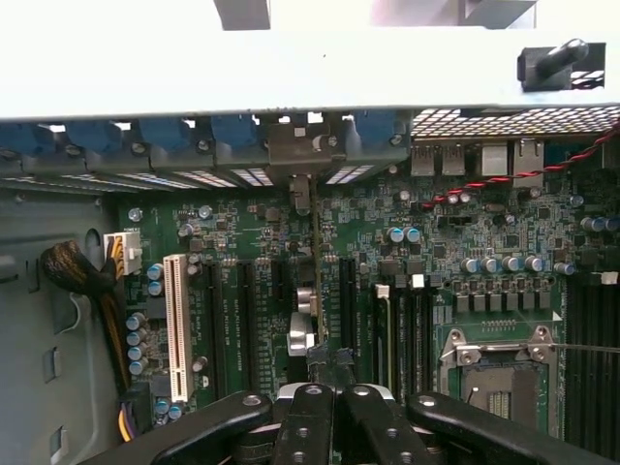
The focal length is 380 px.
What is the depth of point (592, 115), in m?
0.15
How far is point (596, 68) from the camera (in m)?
0.08
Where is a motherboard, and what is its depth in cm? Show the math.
Location: (429, 276)
Edges: (125, 282), (565, 294)
Span in pixels = sqrt((565 - 125)**2 + (294 - 282)**2) = 440 px
True span ~ 27.3 cm
Distance = focal length * true span / span in pixels = 380 * 27.3 / 440 = 23.6 cm
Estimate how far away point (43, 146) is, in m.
0.11
